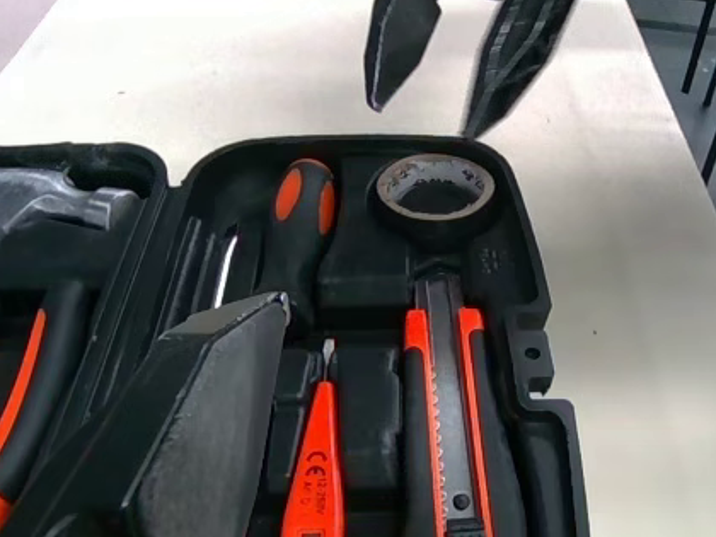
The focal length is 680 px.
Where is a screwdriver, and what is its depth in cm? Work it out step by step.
Position in the image: (302, 208)
Endpoints: (266, 237), (322, 250)
Apparent size = sqrt((322 - 266)^2 + (250 - 237)^2) = 57 px
True size: about 2.3 cm
Distance = focal length * true size / apparent size = 680 * 2.3 / 57 = 27.4 cm
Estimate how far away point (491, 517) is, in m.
0.197
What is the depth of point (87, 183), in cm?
28.7
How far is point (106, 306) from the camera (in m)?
0.230
